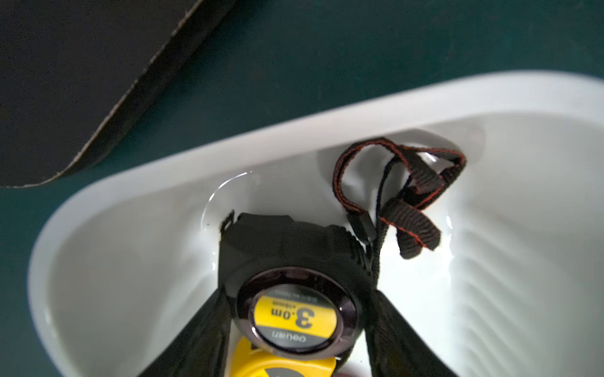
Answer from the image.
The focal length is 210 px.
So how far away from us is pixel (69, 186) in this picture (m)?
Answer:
about 0.117 metres
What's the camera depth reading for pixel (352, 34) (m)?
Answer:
about 0.086 metres
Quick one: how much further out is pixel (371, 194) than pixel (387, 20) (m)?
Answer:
about 0.021 metres
